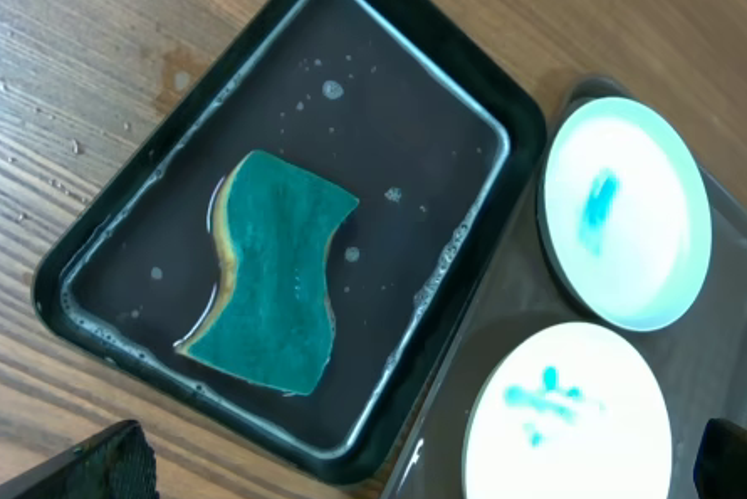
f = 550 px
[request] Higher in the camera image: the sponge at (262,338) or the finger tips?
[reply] the sponge at (262,338)
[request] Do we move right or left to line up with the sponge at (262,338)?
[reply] left
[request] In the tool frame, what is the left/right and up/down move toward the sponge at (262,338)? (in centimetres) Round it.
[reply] left: 8 cm, down: 8 cm
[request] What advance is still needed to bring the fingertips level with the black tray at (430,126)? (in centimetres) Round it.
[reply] 29 cm
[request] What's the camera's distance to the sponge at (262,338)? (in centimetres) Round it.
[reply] 27 cm
